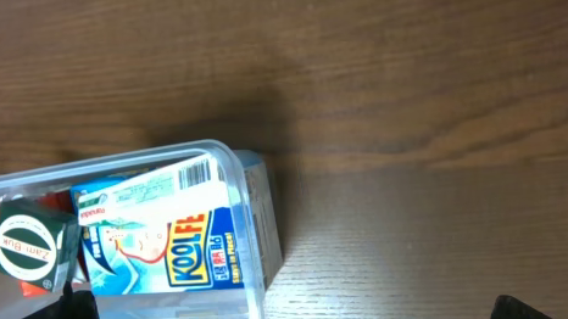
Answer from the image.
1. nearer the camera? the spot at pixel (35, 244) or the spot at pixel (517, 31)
The spot at pixel (517, 31)
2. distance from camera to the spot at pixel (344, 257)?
32.4cm
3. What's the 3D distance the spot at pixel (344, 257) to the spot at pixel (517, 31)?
21.2cm
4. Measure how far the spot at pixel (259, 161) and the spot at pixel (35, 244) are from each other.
19.5cm
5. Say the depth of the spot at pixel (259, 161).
31.7cm
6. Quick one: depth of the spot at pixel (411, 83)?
30.0cm
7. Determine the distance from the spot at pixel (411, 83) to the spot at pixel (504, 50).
6.7cm
